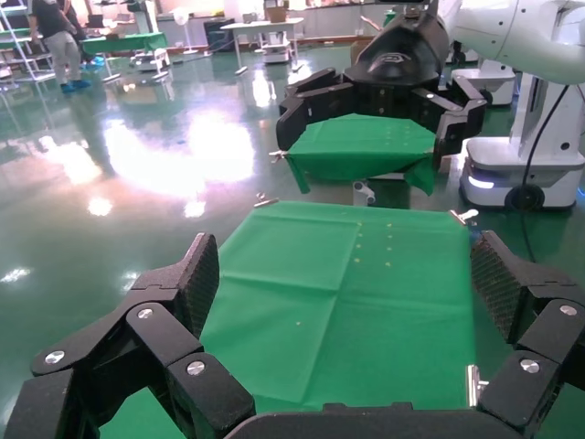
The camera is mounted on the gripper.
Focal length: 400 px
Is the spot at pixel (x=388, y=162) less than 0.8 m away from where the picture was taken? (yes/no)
no

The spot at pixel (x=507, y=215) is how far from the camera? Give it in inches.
85.2 in from the camera.

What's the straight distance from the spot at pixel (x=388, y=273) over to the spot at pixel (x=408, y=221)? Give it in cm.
They're about 22.1 cm apart.

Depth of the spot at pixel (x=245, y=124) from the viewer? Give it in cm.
Its depth is about 406.4 cm.

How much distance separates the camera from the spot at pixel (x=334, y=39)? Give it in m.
The depth is 7.005 m.

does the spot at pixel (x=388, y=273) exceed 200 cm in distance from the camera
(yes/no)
no

